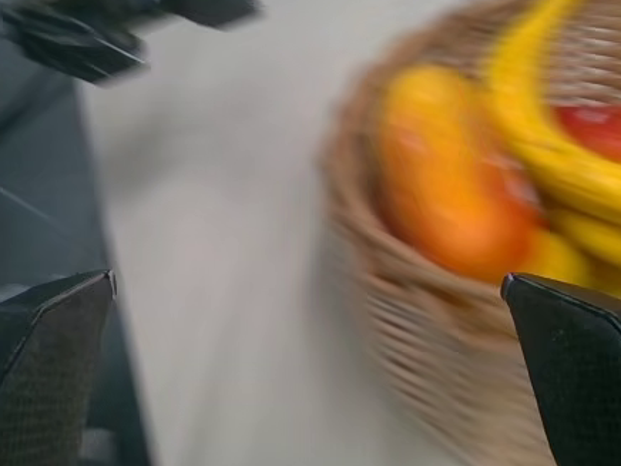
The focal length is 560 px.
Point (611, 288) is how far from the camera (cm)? ~22.1 cm.
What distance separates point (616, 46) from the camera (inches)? ~11.0 in.
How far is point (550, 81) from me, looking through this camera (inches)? ~11.5 in.
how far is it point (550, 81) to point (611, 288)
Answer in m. ~0.120 m.
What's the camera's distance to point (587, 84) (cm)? ~29.1 cm.
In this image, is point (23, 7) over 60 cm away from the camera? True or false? False.
